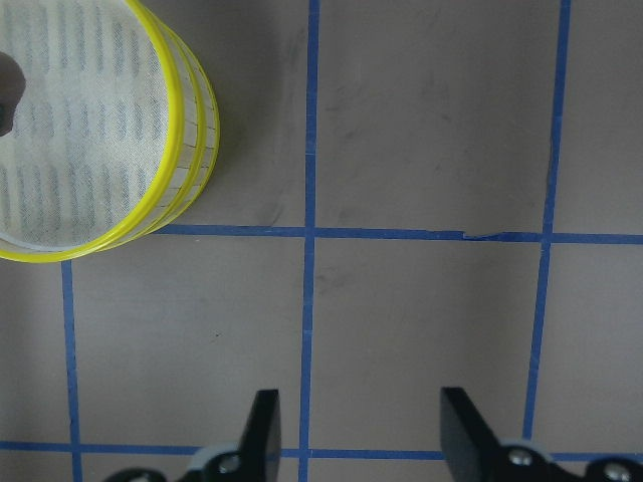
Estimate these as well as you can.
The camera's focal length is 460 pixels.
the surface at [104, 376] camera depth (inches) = 19.0
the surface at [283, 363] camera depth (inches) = 18.9
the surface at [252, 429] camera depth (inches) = 4.8
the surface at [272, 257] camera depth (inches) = 18.3
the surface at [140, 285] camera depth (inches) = 18.4
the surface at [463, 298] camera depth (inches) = 18.6
